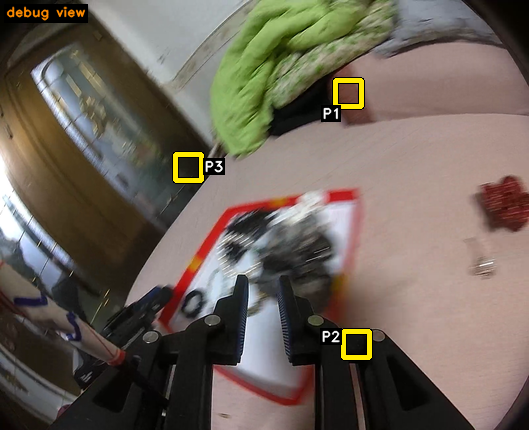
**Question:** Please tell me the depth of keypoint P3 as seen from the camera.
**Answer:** 43.3 in

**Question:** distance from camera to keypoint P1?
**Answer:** 16.7 in

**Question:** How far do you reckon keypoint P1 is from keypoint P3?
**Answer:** 37.2 in

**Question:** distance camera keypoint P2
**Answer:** 2.6 in

